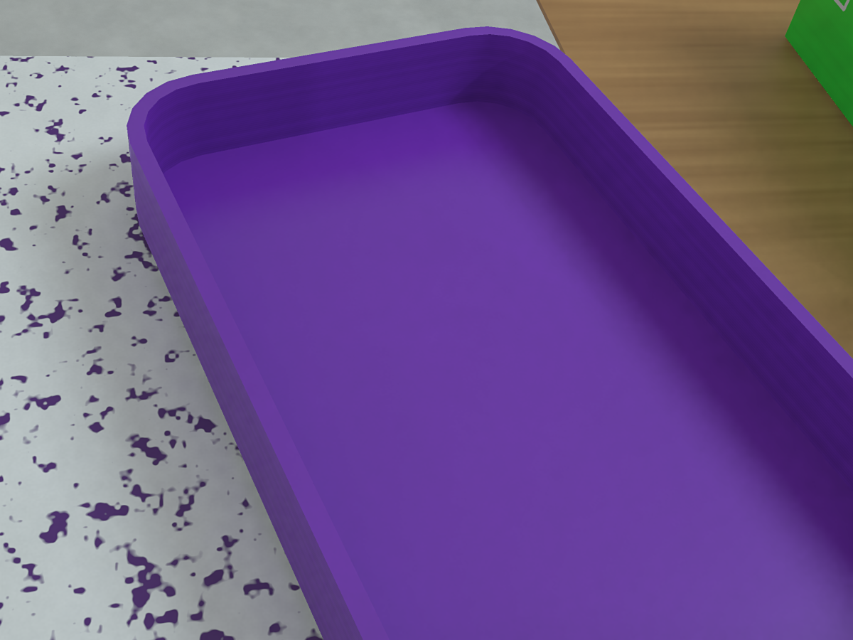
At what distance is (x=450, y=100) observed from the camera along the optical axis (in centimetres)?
31.0

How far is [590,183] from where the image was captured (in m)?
0.294

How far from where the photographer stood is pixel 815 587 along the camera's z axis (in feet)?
0.703

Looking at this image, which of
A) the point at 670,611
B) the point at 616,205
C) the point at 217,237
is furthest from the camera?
the point at 616,205

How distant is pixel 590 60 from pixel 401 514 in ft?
0.625

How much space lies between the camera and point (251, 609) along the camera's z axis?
0.201 metres

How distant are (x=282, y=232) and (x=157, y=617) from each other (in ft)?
0.347

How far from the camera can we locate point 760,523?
0.223 metres

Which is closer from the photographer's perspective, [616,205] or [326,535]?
[326,535]

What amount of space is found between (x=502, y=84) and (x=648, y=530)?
0.149 m

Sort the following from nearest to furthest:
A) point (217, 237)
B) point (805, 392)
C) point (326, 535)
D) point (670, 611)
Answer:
point (326, 535) < point (670, 611) < point (805, 392) < point (217, 237)

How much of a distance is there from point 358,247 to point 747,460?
0.108m

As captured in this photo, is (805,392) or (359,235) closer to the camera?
(805,392)

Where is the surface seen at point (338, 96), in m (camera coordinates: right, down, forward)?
(-0.025, -0.063, 0.289)

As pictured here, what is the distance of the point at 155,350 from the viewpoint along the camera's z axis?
24.1 centimetres

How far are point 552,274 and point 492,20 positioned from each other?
132.1cm

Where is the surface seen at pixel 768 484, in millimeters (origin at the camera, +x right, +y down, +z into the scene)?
(76, 37, 230)

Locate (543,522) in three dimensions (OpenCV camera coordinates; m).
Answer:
(0.025, 0.042, 0.217)

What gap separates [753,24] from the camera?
372mm

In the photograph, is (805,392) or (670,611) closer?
(670,611)

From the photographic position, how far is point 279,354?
23.8 centimetres

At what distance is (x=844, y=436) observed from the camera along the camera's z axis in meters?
0.230
